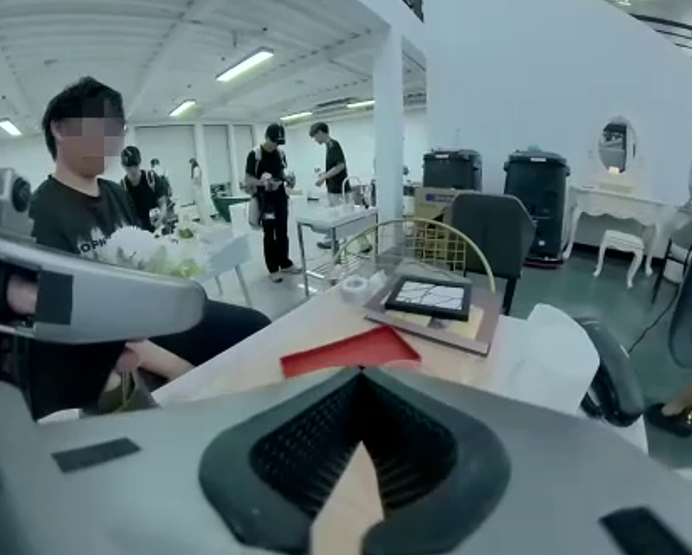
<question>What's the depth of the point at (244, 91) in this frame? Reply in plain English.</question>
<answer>The range from the camera to the point at (244, 91) is 346 centimetres.</answer>
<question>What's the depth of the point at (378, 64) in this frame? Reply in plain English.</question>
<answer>The range from the camera to the point at (378, 64) is 203 centimetres.</answer>
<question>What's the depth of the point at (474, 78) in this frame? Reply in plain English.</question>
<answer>The range from the camera to the point at (474, 78) is 208 centimetres.</answer>
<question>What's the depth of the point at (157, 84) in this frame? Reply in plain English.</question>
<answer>The range from the camera to the point at (157, 84) is 257 centimetres.</answer>
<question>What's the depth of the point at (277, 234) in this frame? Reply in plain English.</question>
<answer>The range from the camera to the point at (277, 234) is 257 centimetres.</answer>
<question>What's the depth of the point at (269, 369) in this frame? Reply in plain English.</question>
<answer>The range from the camera to the point at (269, 369) is 40 centimetres.</answer>
